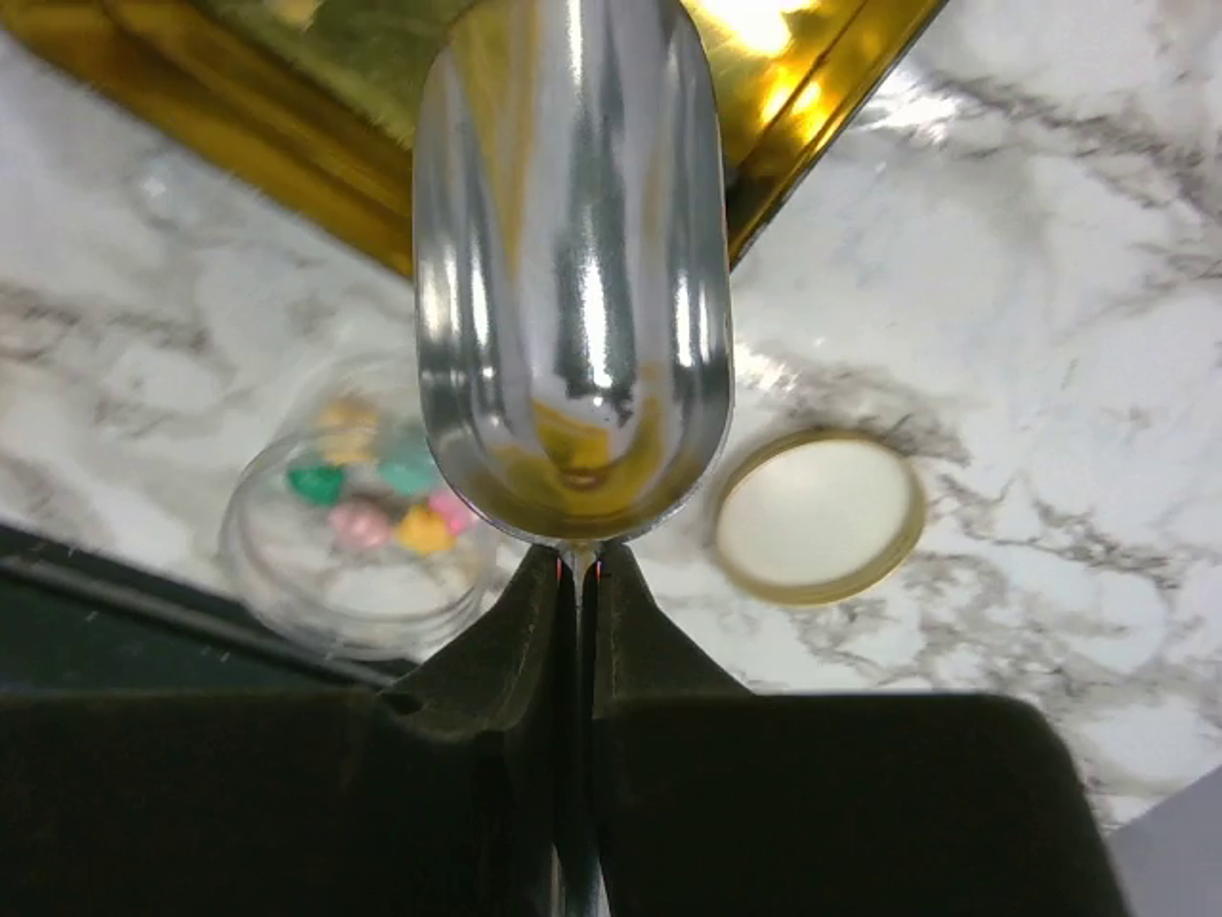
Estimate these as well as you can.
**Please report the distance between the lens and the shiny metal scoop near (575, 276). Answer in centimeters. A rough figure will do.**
Approximately 13 cm

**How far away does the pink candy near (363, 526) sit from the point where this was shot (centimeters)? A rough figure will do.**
Approximately 30 cm

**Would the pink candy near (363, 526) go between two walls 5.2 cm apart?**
Yes

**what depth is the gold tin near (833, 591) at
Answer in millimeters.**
Approximately 327 mm

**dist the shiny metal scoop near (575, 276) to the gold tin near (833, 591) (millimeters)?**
Approximately 239 mm

